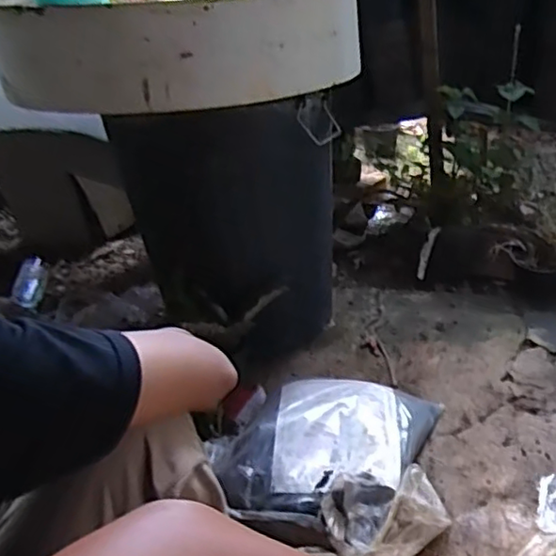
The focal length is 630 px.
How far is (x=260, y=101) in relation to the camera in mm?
1092

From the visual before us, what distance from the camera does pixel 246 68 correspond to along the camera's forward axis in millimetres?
1057

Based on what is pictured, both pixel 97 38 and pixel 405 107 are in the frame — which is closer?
pixel 97 38

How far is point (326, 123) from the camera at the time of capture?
1.289 metres

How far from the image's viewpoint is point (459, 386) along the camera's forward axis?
1.207 meters

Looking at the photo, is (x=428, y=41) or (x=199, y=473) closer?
(x=199, y=473)

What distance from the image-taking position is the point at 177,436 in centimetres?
53.5

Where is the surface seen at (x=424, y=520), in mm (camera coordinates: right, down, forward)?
(222, 368, 897)

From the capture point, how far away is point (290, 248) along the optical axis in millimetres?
1244

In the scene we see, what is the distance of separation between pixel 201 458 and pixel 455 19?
1.649 meters

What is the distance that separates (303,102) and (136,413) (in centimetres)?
81.0

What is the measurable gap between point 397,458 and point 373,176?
1.489 meters

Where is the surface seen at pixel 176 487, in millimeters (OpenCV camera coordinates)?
(-76, 166, 502)

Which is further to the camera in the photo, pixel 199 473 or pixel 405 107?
pixel 405 107

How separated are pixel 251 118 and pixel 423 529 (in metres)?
0.743

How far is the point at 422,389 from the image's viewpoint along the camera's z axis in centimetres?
122.0

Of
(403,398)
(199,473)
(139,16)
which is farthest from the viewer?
(403,398)

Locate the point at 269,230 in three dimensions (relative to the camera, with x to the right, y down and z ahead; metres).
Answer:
(-0.008, -0.087, 1.225)

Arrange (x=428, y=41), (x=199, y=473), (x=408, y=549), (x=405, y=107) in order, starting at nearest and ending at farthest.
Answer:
1. (x=199, y=473)
2. (x=408, y=549)
3. (x=428, y=41)
4. (x=405, y=107)

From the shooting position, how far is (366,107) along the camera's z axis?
1927mm

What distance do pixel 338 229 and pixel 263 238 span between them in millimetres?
651

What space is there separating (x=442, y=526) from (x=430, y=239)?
79.6cm

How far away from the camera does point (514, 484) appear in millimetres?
950
